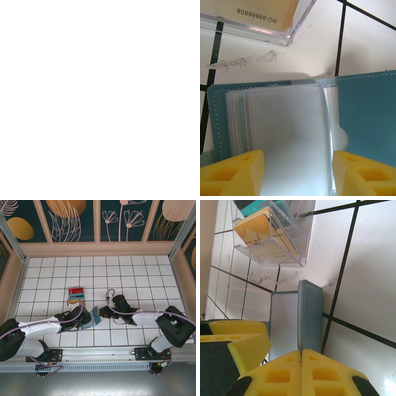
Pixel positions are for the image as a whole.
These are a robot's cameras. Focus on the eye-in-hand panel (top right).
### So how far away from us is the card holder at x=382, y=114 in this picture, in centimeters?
about 11.4 cm

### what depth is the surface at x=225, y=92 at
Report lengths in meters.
about 0.102 m

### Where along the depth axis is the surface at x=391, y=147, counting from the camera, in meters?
about 0.114 m

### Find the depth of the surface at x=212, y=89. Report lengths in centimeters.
about 10.1 cm

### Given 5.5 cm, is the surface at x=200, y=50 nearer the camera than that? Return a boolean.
false

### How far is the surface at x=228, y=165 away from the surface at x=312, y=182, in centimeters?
about 7.0 cm

